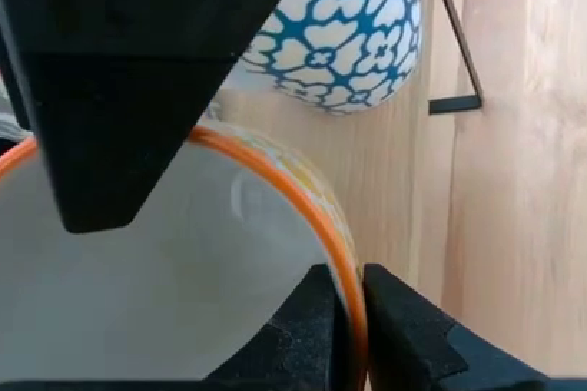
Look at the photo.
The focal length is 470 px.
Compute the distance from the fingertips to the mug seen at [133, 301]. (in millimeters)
About 57 millimeters
